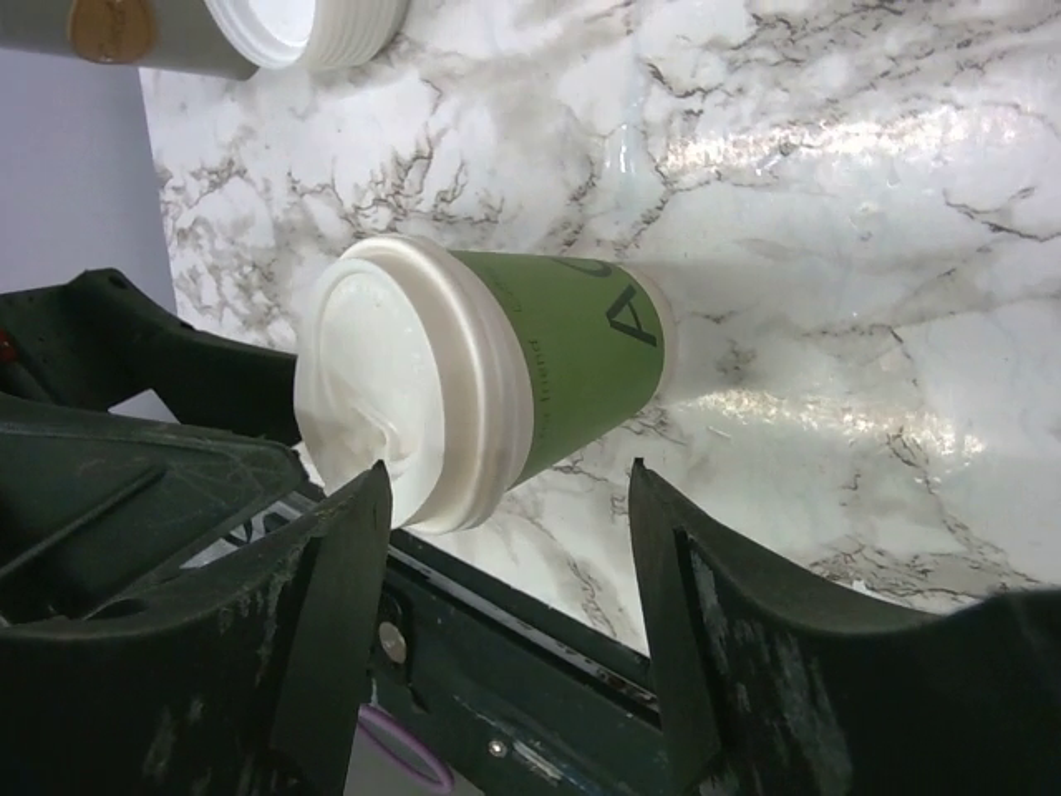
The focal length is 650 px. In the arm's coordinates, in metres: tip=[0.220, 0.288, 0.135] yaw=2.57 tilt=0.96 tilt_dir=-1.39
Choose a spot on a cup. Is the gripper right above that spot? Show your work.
Cup: at (466, 368)
Going straight down, the gripper lands at: (753, 398)
Error right in the picture ~ -0.020 m
Error up in the picture ~ 0.025 m
Picture right, in the arm's axes = (cos(yaw), sin(yaw)) = (cos(2.57), sin(2.57)) = (-0.841, 0.541)
Picture up, in the arm's axes = (-sin(yaw), cos(yaw)) = (-0.541, -0.841)
Move = error right * picture right + error up * picture up = -0.020 * (-0.841, 0.541) + 0.025 * (-0.541, -0.841) = (0.003, -0.032) m
New position = tip + move = (0.220, 0.288) + (0.003, -0.032) = (0.223, 0.256) m
Length of the move = sqrt(0.003**2 + (-0.032)**2) = 0.032 m
Lined up (within 0.02 m)? 0.032 >= 0.02, so no
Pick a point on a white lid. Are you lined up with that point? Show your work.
White lid: at (315, 33)
Going straight down, the gripper lands at: (753, 398)
Error right in the picture ~ -0.185 m
Error up in the picture ~ 0.149 m
Picture right, in the arm's axes = (cos(yaw), sin(yaw)) = (cos(2.57), sin(2.57)) = (-0.841, 0.541)
Picture up, in the arm's axes = (-sin(yaw), cos(yaw)) = (-0.541, -0.841)
Move = error right * picture right + error up * picture up = -0.185 * (-0.841, 0.541) + 0.149 * (-0.541, -0.841) = (0.075, -0.225) m
New position = tip + move = (0.220, 0.288) + (0.075, -0.225) = (0.295, 0.063) m
Length of the move = sqrt(0.075**2 + (-0.225)**2) = 0.237 m
Lined up (within 0.02 m)? 0.237 >= 0.02, so no
